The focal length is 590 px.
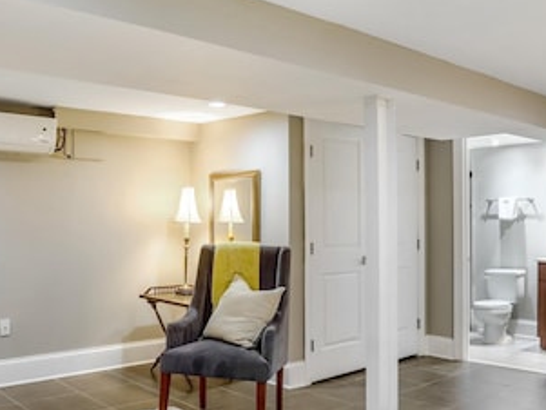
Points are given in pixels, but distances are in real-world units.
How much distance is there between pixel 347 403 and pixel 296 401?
34 centimetres

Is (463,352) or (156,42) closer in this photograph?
(156,42)

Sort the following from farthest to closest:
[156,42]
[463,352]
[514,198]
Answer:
[514,198] > [463,352] > [156,42]

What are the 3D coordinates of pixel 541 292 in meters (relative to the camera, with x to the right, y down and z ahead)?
(2.59, 0.86, 5.97)

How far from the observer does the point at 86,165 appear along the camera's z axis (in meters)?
4.82

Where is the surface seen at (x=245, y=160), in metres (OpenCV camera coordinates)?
(-0.23, -0.36, 4.84)

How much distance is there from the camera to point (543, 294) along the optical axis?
5961mm

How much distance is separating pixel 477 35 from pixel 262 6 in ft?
3.78

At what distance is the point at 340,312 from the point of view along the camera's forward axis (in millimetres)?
4702

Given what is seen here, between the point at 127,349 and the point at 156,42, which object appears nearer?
the point at 156,42

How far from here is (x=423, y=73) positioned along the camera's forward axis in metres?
3.26

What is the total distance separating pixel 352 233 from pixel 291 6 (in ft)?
8.62

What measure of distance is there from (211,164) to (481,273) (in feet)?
11.6

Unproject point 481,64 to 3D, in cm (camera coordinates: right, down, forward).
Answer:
(118, -80, 350)

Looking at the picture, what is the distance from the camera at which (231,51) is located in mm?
2321

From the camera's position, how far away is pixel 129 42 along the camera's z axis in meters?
2.15

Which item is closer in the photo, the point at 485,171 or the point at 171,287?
the point at 171,287

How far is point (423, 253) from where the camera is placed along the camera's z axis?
18.3 feet

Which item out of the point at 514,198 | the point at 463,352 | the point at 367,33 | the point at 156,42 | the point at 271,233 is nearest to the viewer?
the point at 156,42

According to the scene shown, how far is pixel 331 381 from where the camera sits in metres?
4.54

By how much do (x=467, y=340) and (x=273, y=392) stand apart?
2.14 meters

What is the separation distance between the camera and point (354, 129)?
16.1 feet

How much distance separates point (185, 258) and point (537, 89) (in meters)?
3.07
